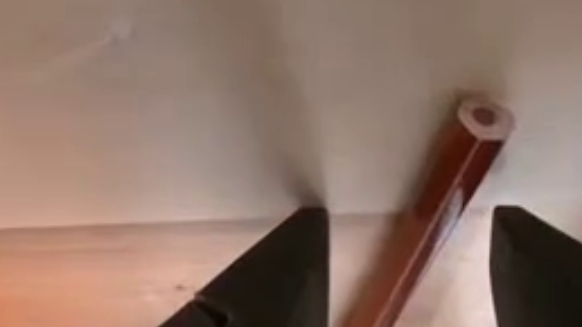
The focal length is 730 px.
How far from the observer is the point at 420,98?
93mm

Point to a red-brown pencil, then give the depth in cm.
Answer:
[427,228], 11.4 cm

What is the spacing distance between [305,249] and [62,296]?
0.058 m

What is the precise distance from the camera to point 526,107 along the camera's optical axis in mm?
96

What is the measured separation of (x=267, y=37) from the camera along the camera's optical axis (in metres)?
0.082

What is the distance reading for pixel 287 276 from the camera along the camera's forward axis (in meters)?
0.081

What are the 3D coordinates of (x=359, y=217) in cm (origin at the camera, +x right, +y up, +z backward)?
(1.1, -0.8, -11.5)

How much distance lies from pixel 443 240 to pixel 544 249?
3.1 centimetres

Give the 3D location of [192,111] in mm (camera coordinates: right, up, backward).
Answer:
(-12, 7, -92)

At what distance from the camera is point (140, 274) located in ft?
0.408

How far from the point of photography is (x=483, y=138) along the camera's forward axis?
0.315ft

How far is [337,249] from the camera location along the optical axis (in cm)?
12.1

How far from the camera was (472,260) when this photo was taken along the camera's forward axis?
12.6 centimetres

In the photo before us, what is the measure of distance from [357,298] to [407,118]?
0.162ft

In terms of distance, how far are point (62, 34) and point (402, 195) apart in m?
0.054
